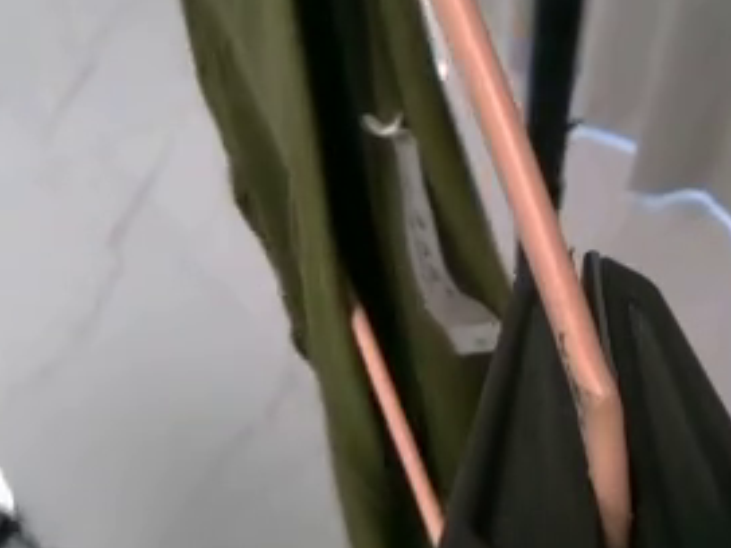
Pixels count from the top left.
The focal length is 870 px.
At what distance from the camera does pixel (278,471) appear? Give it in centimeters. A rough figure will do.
124 centimeters
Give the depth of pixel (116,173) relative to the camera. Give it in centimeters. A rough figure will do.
165 centimeters
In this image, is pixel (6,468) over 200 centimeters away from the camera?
No
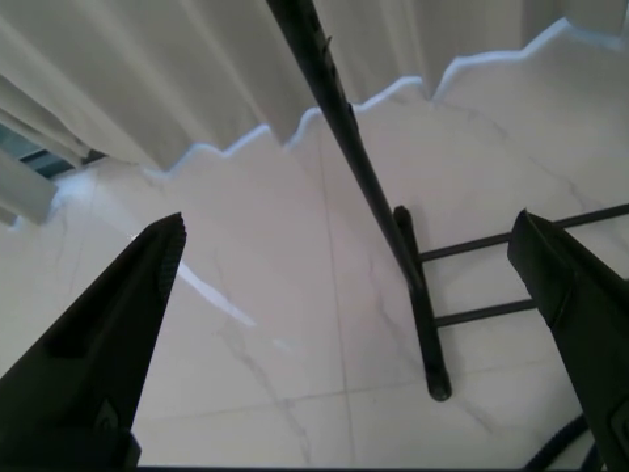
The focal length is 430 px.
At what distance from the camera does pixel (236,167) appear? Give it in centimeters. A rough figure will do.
123 centimeters
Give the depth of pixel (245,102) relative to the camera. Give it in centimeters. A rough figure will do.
116 centimeters
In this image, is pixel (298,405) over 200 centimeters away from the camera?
No
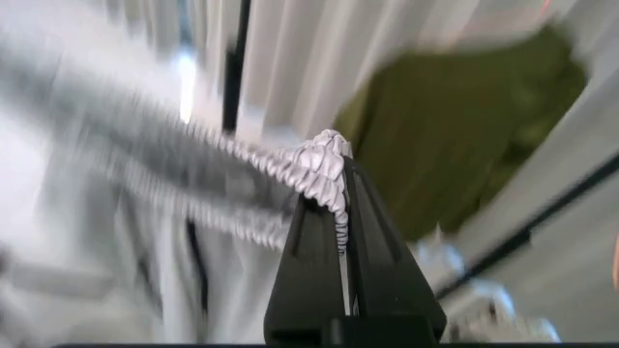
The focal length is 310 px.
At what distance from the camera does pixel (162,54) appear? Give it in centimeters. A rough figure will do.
193 centimeters
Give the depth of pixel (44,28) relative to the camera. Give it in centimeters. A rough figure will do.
181 centimeters
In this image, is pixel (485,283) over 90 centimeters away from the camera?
Yes
